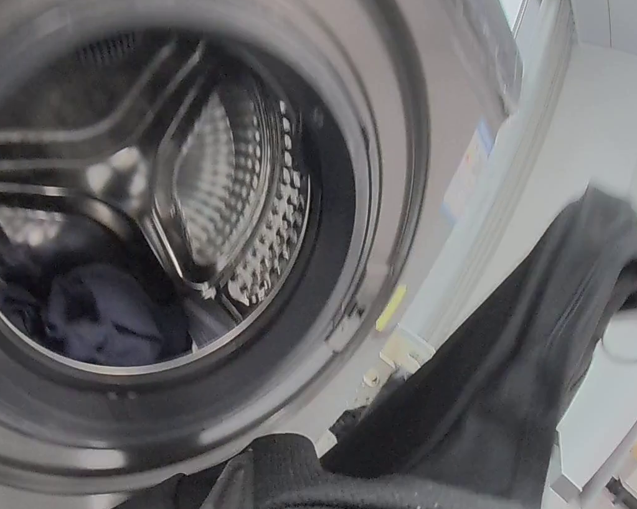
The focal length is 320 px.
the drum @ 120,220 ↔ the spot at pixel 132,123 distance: 5.4 inches
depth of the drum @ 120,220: 15.7 inches
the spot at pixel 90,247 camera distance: 15.1 inches
